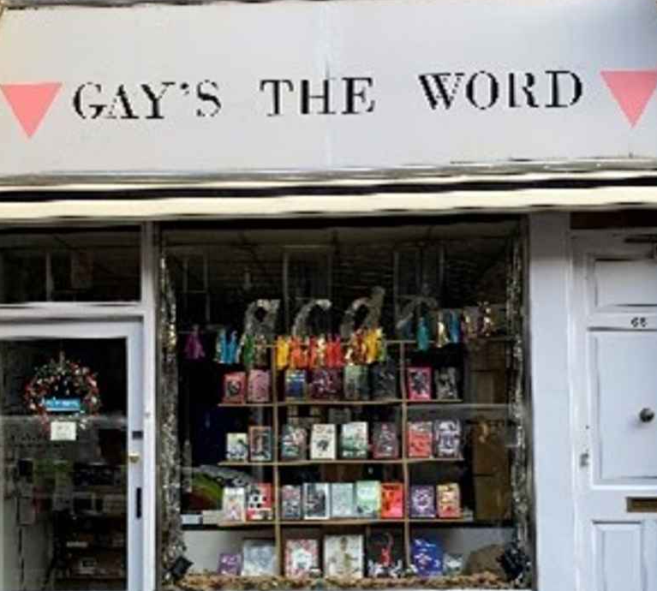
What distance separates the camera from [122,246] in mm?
8009

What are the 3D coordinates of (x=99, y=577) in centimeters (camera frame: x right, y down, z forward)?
(-140, 173, 782)

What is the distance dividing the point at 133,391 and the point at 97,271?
787 mm

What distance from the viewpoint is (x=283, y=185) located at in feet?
24.8

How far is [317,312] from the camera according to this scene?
8.13 meters

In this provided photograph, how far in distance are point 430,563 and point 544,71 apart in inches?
121

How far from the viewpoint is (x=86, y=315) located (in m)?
7.89

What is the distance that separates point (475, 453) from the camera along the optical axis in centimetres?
805

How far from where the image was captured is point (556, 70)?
763cm

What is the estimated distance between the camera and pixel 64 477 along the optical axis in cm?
800

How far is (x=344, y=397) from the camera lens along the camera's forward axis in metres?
8.14

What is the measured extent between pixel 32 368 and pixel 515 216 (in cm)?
315

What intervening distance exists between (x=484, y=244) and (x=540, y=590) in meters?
2.15

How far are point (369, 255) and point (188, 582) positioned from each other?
7.62 feet

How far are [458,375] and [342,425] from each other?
0.80m

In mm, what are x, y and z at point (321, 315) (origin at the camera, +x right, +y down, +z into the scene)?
(-43, 128, 8132)

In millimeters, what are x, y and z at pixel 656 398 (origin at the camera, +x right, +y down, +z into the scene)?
(1992, 627, 7756)

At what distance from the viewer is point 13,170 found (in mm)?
7679
